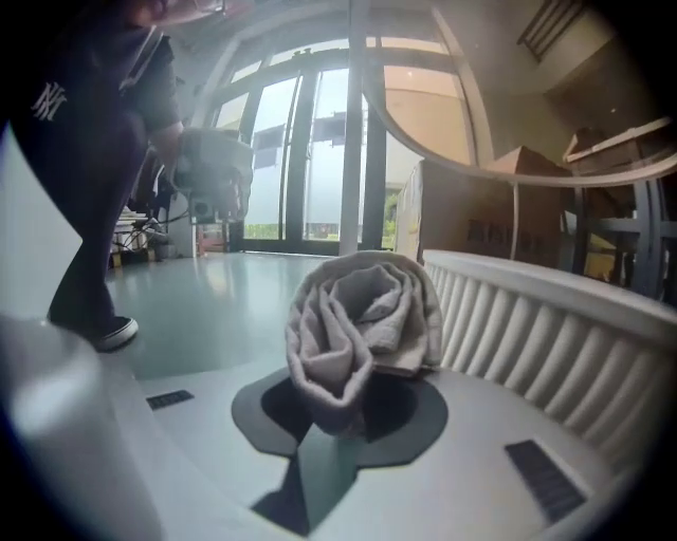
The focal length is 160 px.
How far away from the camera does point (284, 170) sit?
1.472m

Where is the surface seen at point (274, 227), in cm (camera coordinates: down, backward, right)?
(-46.6, -163.2, -74.0)

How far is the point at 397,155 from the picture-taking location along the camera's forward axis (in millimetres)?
1299

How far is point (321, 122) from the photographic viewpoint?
1.325m

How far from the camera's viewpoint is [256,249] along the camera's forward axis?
5.636 feet

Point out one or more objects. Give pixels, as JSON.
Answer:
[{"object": "cloth", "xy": [360, 322]}, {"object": "leg", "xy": [93, 227]}]

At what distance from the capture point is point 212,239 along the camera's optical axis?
1670 millimetres

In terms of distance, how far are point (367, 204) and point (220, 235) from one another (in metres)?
1.815

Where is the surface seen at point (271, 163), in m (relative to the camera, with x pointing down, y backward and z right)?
(-1.203, -1.512, -0.799)

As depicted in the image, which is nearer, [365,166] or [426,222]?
[426,222]

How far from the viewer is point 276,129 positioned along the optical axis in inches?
55.94

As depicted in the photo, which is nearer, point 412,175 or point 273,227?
point 412,175

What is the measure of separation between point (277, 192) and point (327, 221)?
653mm

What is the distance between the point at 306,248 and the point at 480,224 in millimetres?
1453

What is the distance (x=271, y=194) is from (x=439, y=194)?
1.687 metres

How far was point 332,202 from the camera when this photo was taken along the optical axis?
1481 millimetres

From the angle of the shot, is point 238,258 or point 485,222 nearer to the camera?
point 485,222

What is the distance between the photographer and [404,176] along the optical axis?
4.382ft
